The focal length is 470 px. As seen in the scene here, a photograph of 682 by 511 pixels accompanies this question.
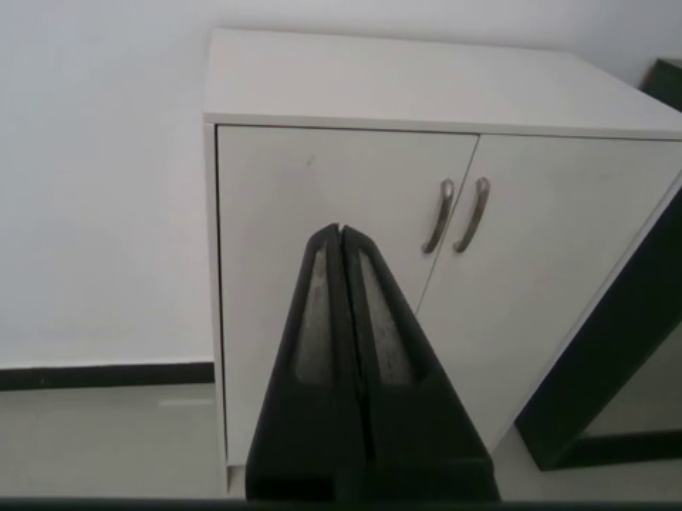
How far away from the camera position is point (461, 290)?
0.53 meters

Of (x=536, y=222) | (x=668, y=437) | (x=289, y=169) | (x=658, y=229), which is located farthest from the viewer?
(x=668, y=437)

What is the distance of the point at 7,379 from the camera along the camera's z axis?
2.710 feet

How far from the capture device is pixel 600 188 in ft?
1.56

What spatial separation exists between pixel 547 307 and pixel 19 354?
876 millimetres

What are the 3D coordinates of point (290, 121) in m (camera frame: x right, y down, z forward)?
(-0.040, -0.103, 0.356)

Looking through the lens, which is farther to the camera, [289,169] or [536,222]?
[536,222]

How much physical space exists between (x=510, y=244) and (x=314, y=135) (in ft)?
0.82

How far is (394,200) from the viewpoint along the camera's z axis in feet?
1.40

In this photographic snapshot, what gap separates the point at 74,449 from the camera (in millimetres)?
799

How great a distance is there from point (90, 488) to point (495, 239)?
765 millimetres

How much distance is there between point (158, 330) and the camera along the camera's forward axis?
2.713ft

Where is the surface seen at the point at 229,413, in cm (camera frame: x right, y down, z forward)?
(-14.6, 20.5, 59.1)

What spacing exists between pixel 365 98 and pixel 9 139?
18.89 inches

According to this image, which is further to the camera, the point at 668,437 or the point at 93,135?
the point at 668,437

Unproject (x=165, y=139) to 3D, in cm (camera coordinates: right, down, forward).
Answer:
(-23.6, -15.6, 60.8)

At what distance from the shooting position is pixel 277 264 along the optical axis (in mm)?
443

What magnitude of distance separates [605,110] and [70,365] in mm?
926

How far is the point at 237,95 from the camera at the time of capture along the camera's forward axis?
0.37 meters

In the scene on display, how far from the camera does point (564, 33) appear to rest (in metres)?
0.63

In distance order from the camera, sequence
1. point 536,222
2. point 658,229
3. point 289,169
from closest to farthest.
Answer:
point 289,169, point 536,222, point 658,229

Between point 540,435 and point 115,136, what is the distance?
2.949ft

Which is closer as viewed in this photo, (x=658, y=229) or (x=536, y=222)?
(x=536, y=222)
